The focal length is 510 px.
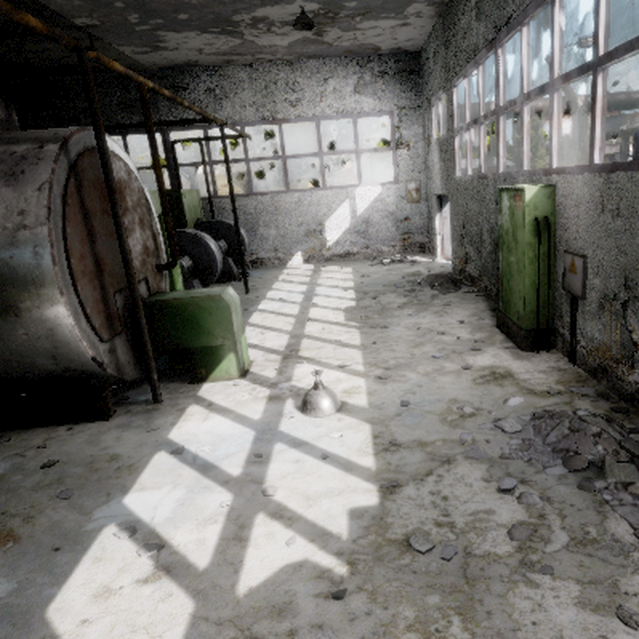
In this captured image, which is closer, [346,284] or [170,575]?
[170,575]

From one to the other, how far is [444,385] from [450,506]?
8.89ft

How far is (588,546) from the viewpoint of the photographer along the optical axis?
352cm

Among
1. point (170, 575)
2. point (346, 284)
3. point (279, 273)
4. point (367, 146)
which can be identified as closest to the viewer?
point (170, 575)

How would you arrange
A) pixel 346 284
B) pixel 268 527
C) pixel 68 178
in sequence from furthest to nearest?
1. pixel 346 284
2. pixel 68 178
3. pixel 268 527

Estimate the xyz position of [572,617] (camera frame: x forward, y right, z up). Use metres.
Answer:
(2.98, 1.59, -1.87)

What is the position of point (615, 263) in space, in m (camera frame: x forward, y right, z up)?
(5.55, 3.43, 0.65)

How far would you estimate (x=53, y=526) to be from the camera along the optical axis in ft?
15.9

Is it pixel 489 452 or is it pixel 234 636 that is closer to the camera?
pixel 234 636

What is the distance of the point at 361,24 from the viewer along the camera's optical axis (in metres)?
14.3

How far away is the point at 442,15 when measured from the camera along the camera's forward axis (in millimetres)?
13400

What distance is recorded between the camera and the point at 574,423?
15.9 ft

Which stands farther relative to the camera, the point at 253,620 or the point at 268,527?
the point at 268,527

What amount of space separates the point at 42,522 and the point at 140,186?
5.62m

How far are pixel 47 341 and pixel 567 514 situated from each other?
238 inches

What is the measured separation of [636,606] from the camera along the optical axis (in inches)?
117

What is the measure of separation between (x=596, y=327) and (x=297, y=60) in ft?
50.2

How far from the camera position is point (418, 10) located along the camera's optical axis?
13.3 metres

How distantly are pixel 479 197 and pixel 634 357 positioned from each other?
267 inches

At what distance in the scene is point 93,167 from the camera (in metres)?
7.33

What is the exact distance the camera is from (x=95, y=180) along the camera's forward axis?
7338 millimetres

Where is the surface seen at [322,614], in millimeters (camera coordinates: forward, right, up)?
(3356, 38, -1950)

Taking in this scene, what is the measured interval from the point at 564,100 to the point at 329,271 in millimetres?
11094
